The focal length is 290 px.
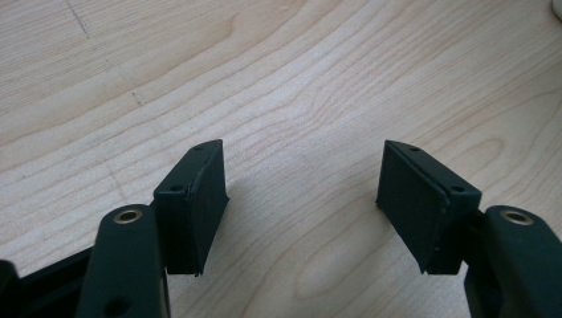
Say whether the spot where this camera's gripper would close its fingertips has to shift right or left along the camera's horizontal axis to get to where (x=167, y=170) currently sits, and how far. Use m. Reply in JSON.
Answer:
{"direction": "left", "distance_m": 0.053}

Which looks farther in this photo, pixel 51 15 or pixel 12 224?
pixel 51 15

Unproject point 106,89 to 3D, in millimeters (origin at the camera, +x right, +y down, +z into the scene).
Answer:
(-79, -32, 130)

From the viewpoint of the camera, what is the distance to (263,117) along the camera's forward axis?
0.123 m

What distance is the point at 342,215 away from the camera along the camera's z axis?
0.103 m

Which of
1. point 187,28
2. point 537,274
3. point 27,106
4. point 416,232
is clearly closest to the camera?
point 537,274

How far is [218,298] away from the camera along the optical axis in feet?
0.296

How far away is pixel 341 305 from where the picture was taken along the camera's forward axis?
0.294 ft

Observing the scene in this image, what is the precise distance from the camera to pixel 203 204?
0.241 ft

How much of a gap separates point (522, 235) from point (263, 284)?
69mm

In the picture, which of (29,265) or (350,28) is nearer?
(29,265)

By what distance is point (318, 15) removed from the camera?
0.511 ft

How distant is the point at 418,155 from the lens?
3.15 inches

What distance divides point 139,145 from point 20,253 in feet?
0.172

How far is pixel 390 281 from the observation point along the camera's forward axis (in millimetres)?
93

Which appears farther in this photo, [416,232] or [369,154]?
[369,154]

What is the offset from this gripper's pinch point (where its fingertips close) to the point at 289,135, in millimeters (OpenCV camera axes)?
(-6, -17, 5)

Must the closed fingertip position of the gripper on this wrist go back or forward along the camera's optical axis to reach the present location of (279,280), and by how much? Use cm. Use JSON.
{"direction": "back", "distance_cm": 2.1}

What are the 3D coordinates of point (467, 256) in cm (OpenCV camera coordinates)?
(4.3, 2.2, 6.5)

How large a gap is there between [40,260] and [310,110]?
0.112 metres

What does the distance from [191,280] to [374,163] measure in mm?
78

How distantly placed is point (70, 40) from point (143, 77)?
0.050 m

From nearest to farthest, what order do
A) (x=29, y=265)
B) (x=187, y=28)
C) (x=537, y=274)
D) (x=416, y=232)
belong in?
(x=537, y=274), (x=416, y=232), (x=29, y=265), (x=187, y=28)

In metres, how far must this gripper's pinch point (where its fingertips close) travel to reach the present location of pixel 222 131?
0.040

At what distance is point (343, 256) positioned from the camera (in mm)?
96

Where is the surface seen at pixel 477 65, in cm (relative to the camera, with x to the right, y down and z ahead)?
(9.5, -4.5, 13.8)

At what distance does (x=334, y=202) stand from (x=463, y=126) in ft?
0.219
